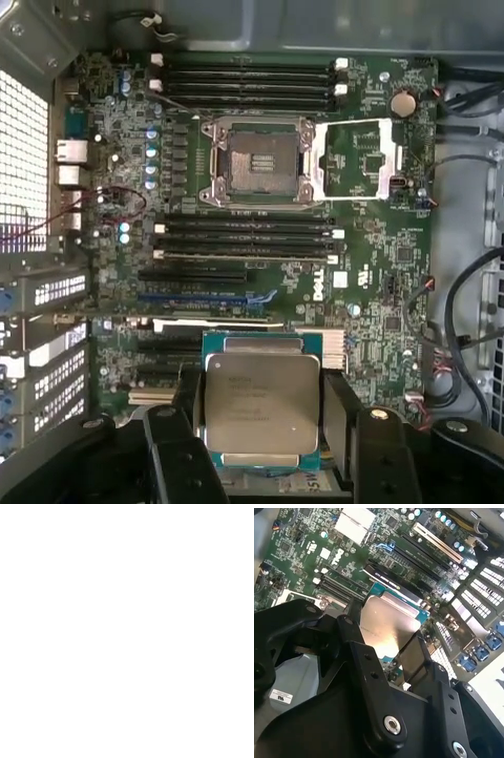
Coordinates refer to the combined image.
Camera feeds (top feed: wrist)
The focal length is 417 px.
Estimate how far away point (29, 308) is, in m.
0.251
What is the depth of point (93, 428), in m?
0.101
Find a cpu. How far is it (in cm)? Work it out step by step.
Pixel: (261, 406)
Opposite edges: (258, 465), (261, 333)
Size in pixels = √((261 - 258)² + (465 - 333)²) = 132 px
Real size ≈ 4.9 cm
Distance = focal length × real size / size in pixels = 417 × 4.9 / 132 = 15.5 cm
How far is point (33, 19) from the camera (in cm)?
23.6
